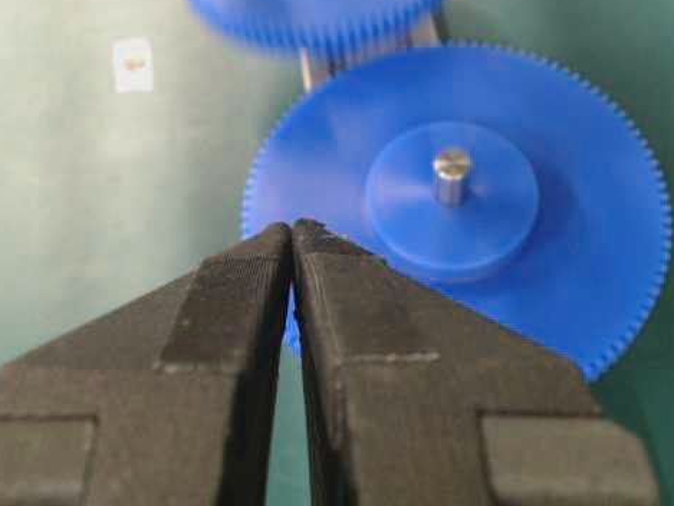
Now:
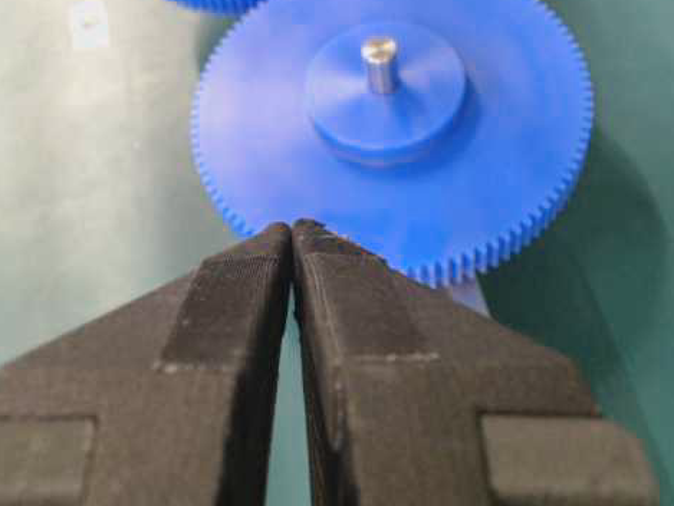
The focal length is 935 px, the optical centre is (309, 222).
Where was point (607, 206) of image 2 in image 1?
[666, 331]
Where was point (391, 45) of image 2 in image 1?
[466, 161]
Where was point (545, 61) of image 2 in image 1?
[623, 183]
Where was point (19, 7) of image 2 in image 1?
[60, 37]
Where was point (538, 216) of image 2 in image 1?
[606, 360]
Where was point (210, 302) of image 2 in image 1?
on the gripper
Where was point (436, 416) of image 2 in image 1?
on the gripper
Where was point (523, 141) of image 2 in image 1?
[595, 273]
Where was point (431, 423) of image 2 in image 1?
on the gripper
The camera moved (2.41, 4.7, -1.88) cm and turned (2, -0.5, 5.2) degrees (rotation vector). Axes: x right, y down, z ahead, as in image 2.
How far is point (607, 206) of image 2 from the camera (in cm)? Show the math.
Same point in image 1: (666, 331)
Lens distortion: small
Without the rotation = (666, 331) rotated by (-2, 0.5, -5.2) degrees = (687, 331)
Shift in y = 331 - 206 = 125 px
Pixels from centre = 331 - 222 = 109 px
Depth = (focal length × move down - pixels from centre × move ahead) / shift = (935 × 4.7 - 109 × (-1.88)) / 125 = (4394.5 - (-204.92)) / 125 = 4599.42 / 125 = 36.8 cm
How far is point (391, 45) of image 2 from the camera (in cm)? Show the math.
Same point in image 1: (466, 161)
Lens distortion: small
Without the rotation = (466, 161) rotated by (-2, 0.5, -5.2) degrees = (469, 179)
Shift in y = 179 - 45 = 134 px
Pixels from centre = 179 - 222 = -43 px
Depth = (focal length × move down - pixels from centre × move ahead) / shift = (935 × 4.7 - (-43) × (-1.88)) / 134 = (4394.5 - 80.84) / 134 = 4313.66 / 134 = 32.2 cm
